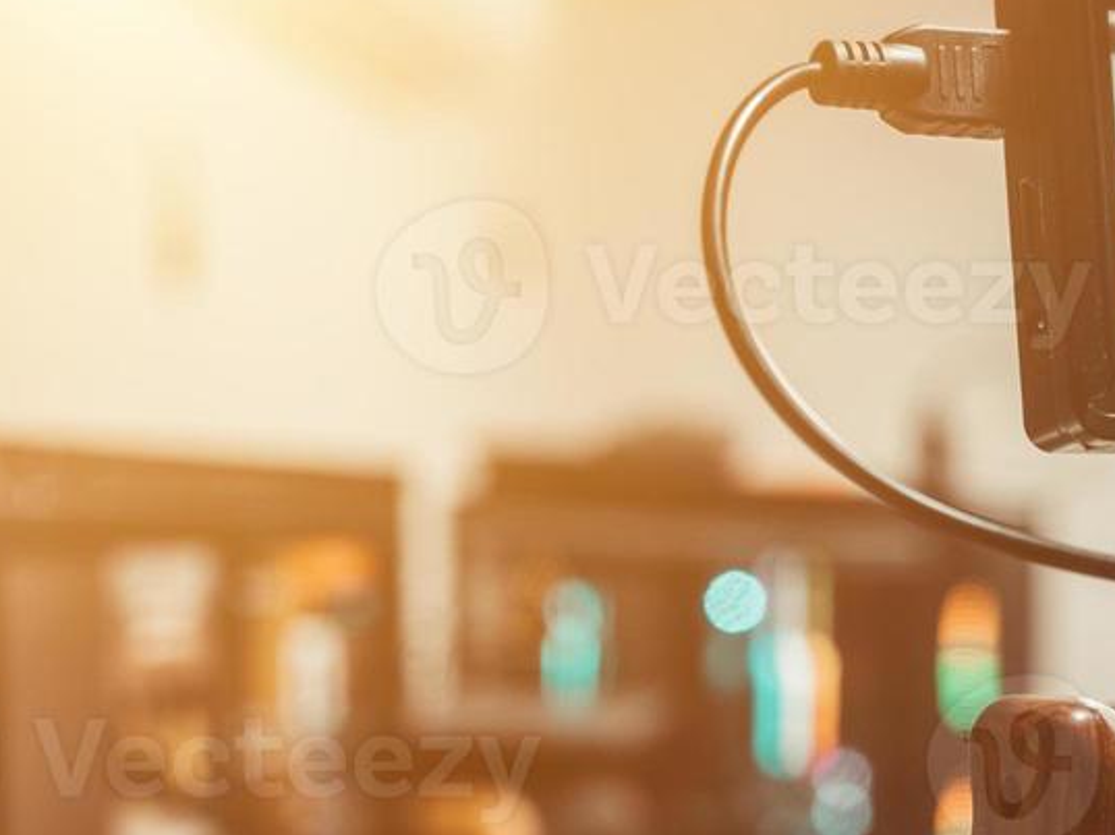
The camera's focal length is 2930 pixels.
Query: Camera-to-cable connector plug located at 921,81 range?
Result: 2.1 ft
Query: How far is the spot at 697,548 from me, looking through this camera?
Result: 5.4 ft
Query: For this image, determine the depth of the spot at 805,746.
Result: 5.4 ft
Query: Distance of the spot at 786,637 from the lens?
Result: 5.4 ft
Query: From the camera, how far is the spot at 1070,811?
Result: 2.0 ft
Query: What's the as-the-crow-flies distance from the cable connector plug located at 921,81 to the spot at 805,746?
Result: 3.3 ft
